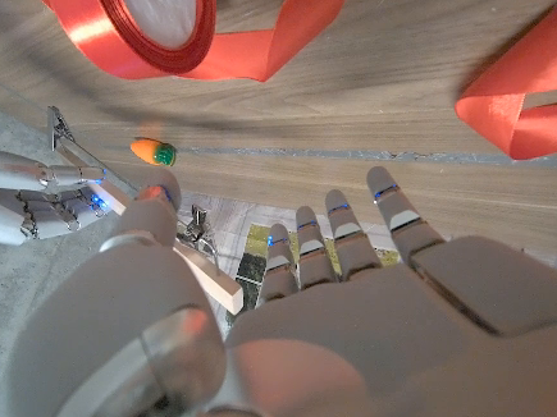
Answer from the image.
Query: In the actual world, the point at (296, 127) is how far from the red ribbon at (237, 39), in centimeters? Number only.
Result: 12.3
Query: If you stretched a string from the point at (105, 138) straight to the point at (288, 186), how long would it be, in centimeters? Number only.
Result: 41.7
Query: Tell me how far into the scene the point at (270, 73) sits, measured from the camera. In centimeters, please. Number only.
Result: 23.0
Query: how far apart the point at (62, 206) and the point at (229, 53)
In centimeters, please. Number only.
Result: 27.6
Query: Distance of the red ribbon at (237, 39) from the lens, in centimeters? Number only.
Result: 23.3
